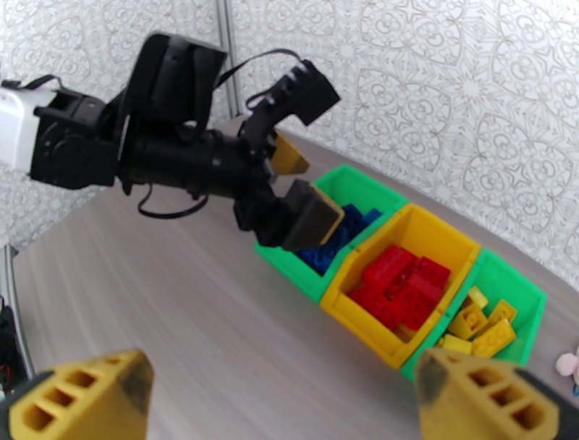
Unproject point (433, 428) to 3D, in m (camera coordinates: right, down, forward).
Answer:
(0.048, 0.067, 0.070)

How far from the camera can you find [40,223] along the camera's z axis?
21.32 inches

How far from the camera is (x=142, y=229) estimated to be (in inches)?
18.91

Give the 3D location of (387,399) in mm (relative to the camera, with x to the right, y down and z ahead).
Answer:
(111, 193, 275)

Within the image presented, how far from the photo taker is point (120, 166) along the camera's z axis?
201 mm

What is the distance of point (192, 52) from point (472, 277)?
34.4 centimetres

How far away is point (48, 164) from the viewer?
0.16 m

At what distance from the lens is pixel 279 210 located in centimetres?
24.9

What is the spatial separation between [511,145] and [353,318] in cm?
36.9

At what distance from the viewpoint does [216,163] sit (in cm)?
23.3

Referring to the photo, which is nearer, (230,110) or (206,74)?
(206,74)

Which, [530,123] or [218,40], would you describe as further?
[218,40]

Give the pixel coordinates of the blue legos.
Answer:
(339,231)

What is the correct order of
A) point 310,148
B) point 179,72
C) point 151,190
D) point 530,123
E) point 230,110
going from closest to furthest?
point 179,72
point 530,123
point 151,190
point 310,148
point 230,110

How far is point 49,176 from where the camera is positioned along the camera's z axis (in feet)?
0.54

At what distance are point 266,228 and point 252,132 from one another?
85 mm

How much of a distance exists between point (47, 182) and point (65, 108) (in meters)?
0.06

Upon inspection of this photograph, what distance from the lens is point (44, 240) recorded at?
468 mm
